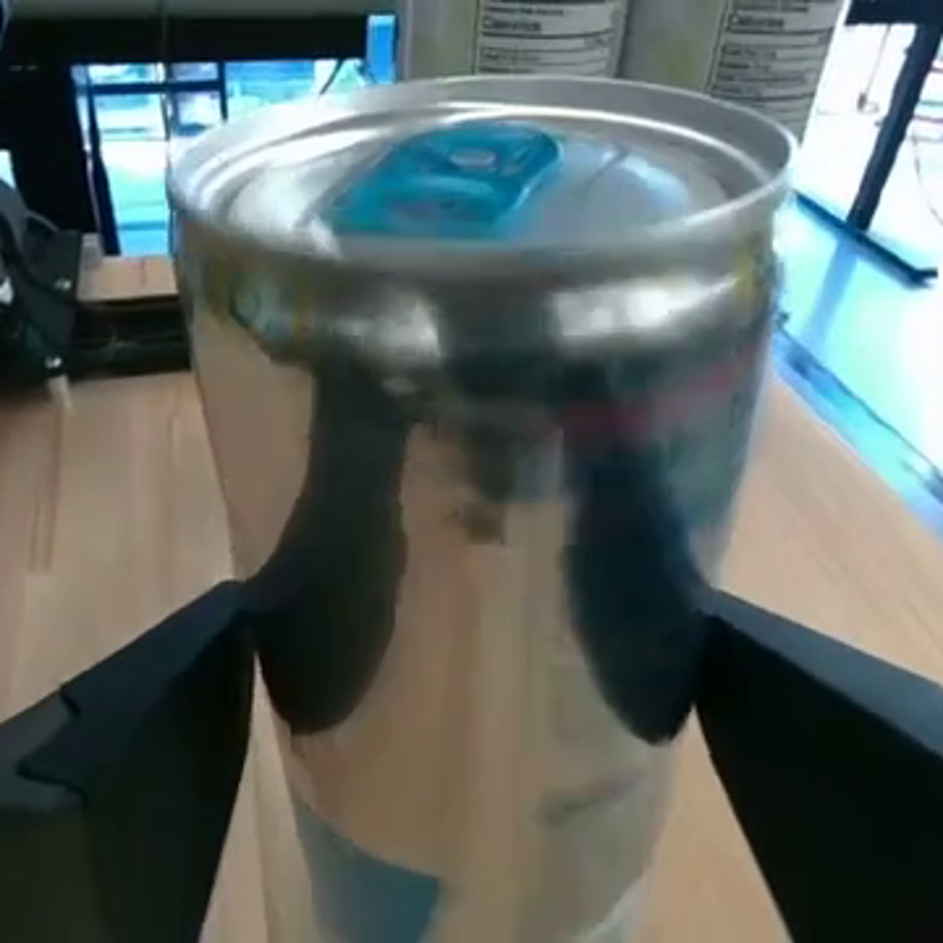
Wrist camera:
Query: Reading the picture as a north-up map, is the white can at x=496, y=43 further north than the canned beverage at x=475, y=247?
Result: yes
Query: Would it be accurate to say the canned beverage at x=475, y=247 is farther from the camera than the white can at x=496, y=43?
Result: no
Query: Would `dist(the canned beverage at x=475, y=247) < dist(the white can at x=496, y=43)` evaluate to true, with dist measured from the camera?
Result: yes
